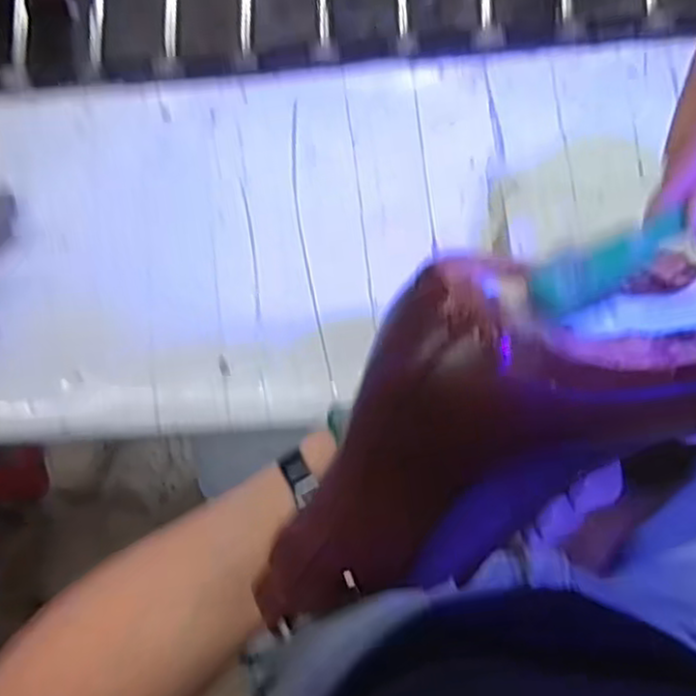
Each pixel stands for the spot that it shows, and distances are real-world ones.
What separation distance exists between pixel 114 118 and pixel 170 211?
0.255ft

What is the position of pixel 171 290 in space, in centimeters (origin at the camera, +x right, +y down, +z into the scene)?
(-11.6, -3.9, 47.9)

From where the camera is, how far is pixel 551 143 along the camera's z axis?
0.473 meters

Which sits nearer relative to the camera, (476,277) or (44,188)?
(476,277)

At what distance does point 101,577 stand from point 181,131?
29.9 cm

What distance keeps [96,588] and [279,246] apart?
0.789 feet

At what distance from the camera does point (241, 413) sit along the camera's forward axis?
0.467m

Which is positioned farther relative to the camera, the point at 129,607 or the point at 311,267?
the point at 311,267

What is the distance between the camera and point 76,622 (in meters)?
0.312

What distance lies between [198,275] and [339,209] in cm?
10.1

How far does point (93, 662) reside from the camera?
0.302 m

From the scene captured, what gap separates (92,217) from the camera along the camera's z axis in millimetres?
487

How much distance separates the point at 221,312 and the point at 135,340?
59 millimetres

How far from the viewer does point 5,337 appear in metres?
0.479

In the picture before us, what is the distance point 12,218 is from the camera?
18.94 inches

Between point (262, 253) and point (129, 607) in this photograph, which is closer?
point (129, 607)

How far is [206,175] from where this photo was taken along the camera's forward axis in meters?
0.488

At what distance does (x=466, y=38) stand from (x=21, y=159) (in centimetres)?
32.2

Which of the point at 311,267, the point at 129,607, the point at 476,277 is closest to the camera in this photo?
the point at 476,277

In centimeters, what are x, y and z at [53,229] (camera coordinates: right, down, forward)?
(-19.7, -8.0, 48.6)

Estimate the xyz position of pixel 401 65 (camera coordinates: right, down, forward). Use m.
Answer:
(0.035, -0.190, 0.488)

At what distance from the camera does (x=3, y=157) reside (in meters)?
0.494

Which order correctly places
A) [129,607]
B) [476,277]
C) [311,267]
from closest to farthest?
[476,277]
[129,607]
[311,267]
